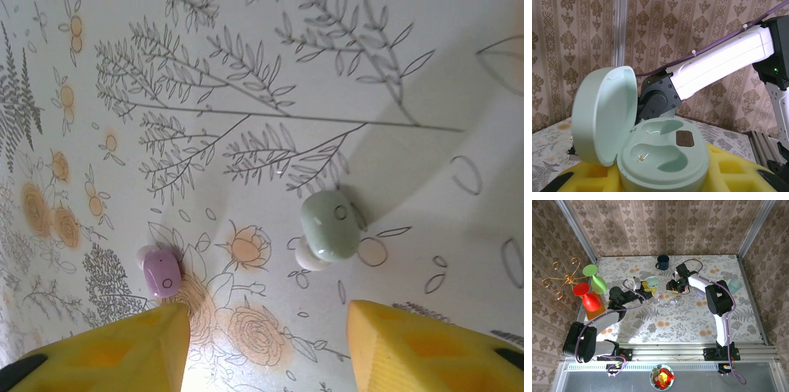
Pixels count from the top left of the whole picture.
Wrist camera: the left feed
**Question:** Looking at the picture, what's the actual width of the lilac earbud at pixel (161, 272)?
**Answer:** 0.015 m

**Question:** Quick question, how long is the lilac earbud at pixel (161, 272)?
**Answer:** 0.025 m

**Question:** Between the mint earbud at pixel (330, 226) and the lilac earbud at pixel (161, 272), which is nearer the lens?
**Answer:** The mint earbud

